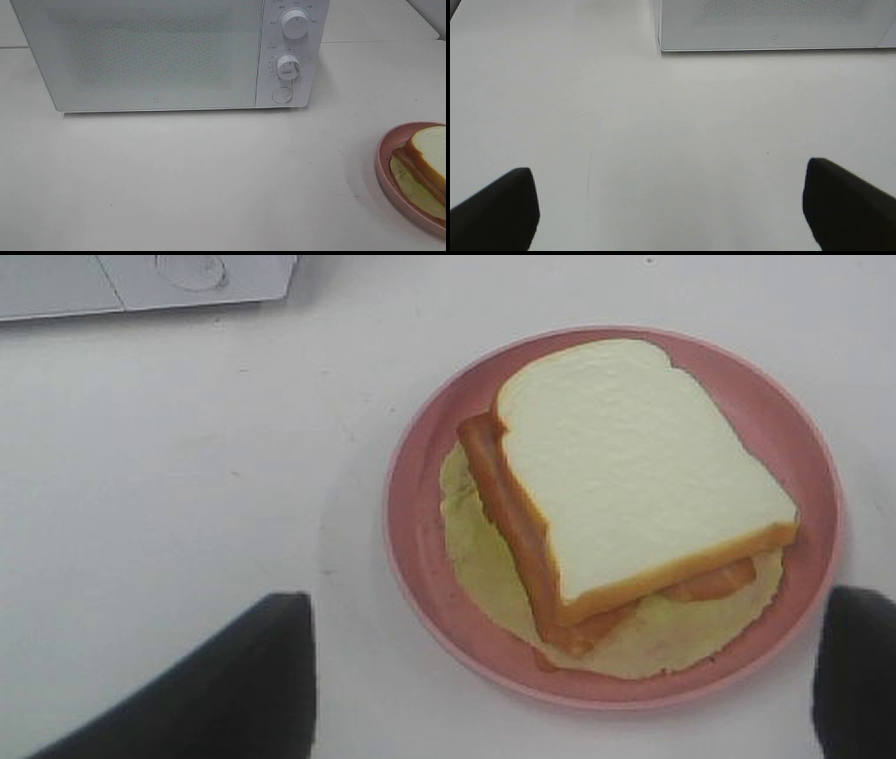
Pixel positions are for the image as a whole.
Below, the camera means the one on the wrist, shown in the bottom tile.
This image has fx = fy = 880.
Measure the sideways offset of the sandwich @ (616,474) from the jaws. Measure in cm. Tell me briefly.
About 3 centimetres to the right.
how far do I still have to push forward to be even with the sandwich @ (616,474)
Measure in cm. Tell me briefly.
24 centimetres from the fingertips.
